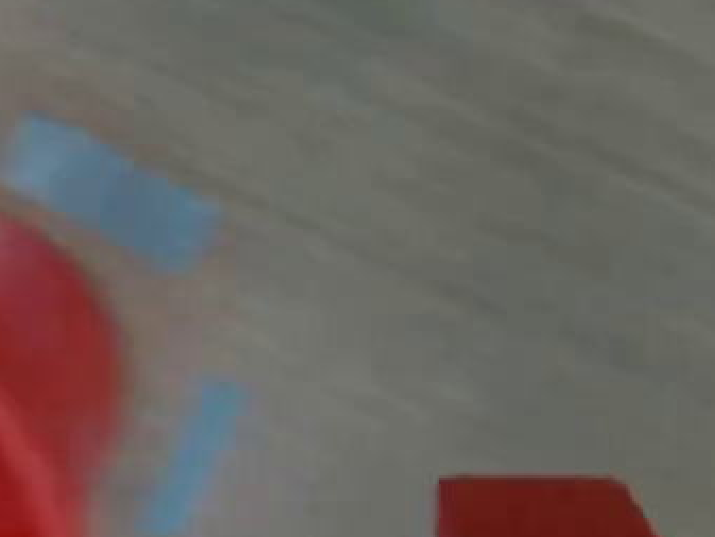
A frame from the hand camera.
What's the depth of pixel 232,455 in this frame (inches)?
Roughly 11.4 inches from the viewpoint.
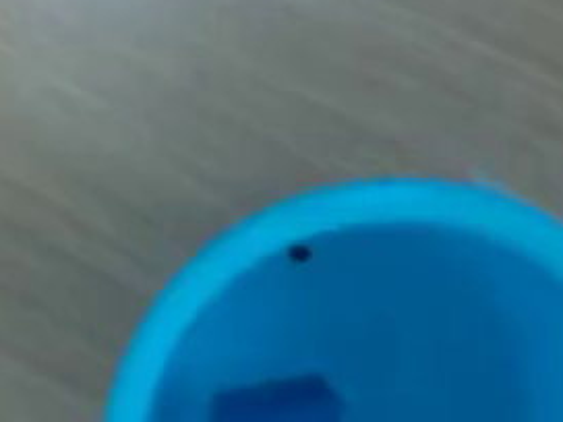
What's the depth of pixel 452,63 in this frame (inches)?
Roughly 11.4 inches from the viewpoint.
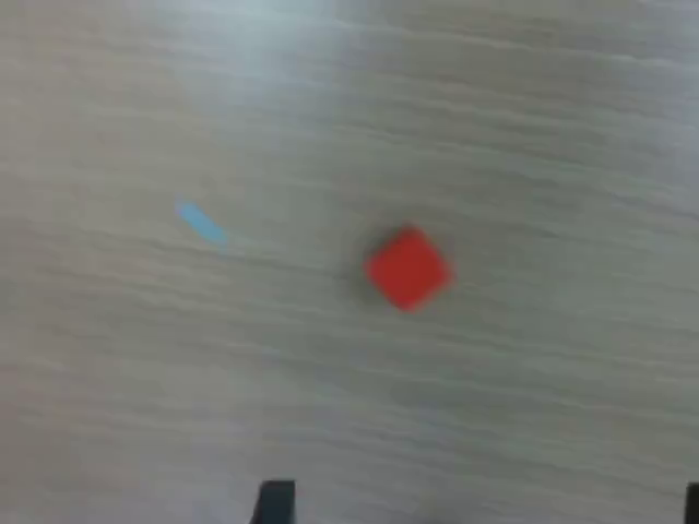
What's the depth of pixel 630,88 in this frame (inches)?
Roughly 10.5 inches from the viewpoint.
